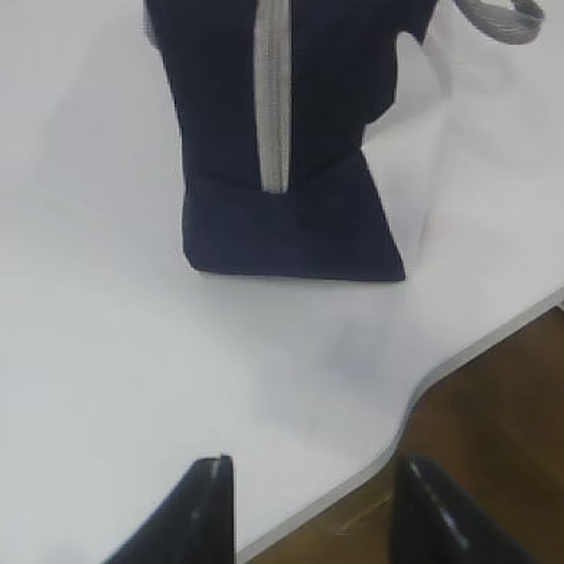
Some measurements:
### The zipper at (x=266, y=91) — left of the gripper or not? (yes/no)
Yes.

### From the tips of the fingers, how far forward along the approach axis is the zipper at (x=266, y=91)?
0.237 m.

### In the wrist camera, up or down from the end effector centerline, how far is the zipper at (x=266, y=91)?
0.055 m up.

